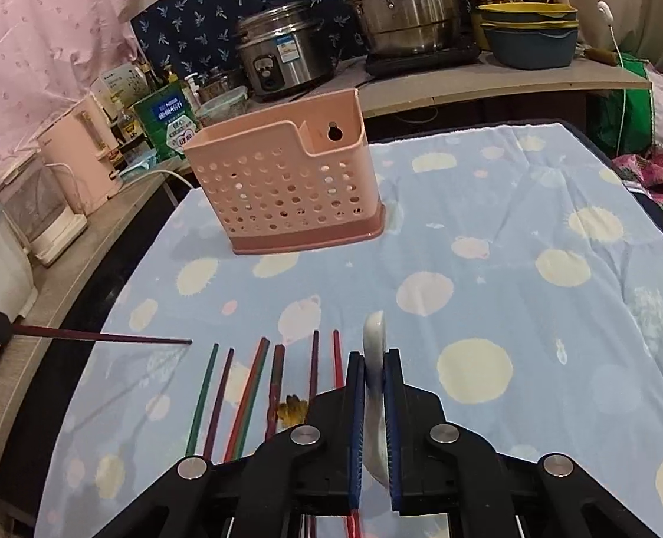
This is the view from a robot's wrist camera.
Question: What's the additional depth of the surface at [367, 38] compared with the gold spoon at [293, 406]?
Answer: Estimated 53.4 cm.

Question: What's the additional depth of the pink perforated holder at [284, 183] compared with the spotted cloth at [551, 348]?
Answer: Estimated 12.9 cm.

Question: What's the additional depth of the surface at [634, 53] compared with the surface at [468, 157]?
Answer: Estimated 29.5 cm.

Question: What's the additional depth of the surface at [462, 161] compared with the surface at [249, 468]?
Answer: Estimated 38.3 cm.

Question: What's the additional depth of the surface at [172, 54] compared with the surface at [153, 253]?
Answer: Estimated 61.4 cm.

